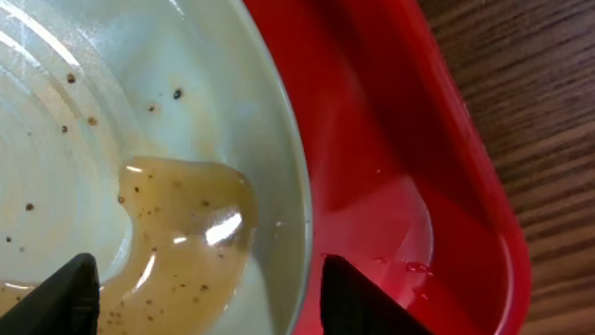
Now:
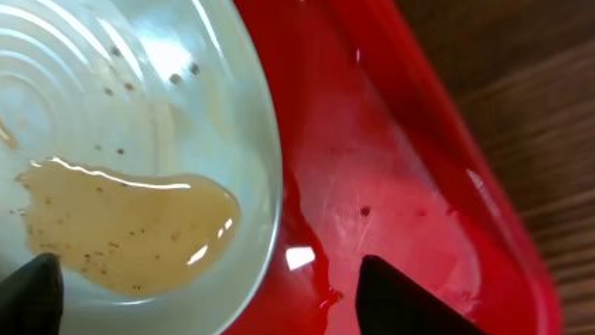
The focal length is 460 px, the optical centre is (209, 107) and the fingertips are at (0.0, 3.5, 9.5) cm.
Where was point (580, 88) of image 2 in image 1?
[556, 9]
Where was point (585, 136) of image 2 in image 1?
[557, 69]
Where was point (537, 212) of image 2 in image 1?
[501, 164]
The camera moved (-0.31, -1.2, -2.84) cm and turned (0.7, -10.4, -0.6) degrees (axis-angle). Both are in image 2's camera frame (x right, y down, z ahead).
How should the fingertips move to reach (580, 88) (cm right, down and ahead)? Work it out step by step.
In image 1: (556, 9)
Lens distortion: small
Corrected for the turn = (556, 9) rotated by (-0.7, 10.4, 0.6) degrees = (710, 3)
Disparity in x = 710 - 580 = 130 px
Pixels from centre = 710 - 209 = 501 px
Depth = (focal length · move right - pixels from centre · move ahead) / disparity = (460 · (-0.31) - 501 · (-2.84)) / 130 = (-142.6 - (-1422.84)) / 130 = 1280.24 / 130 = 9.8 cm
Right of the camera = (x - centre x) · depth / focal length = (580 - 209) · 9.8 / 460 = 7.9 cm
Down from the camera = (y - centre y) · depth / focal length = (88 - 107) · 9.8 / 460 = -0.4 cm
From the fingertips = (right, down, depth) - fingertips = (7.9, -0.4, 9.8) - (0.0, 3.5, 9.5) = (7.9, -3.9, 0.3) cm
Between the fingers? no
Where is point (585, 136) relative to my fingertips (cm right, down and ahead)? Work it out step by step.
In image 1: (557, 69)
Lens distortion: small
Corrected for the turn = (557, 69) rotated by (-0.7, 10.4, 0.6) degrees = (711, 73)
Disparity in x = 711 - 585 = 126 px
Pixels from centre = 711 - 209 = 502 px
Depth = (focal length · move right - pixels from centre · move ahead) / disparity = (460 · (-0.31) - 502 · (-2.84)) / 126 = (-142.6 - (-1425.68)) / 126 = 1283.08 / 126 = 10.2 cm
Right of the camera ≈ 8.5 cm
Down from the camera ≈ 0.7 cm
From the fingertips = (right, down, depth) - fingertips = (8.5, 0.7, 10.2) - (0.0, 3.5, 9.5) = (8.5, -2.8, 0.7) cm
Between the fingers? no
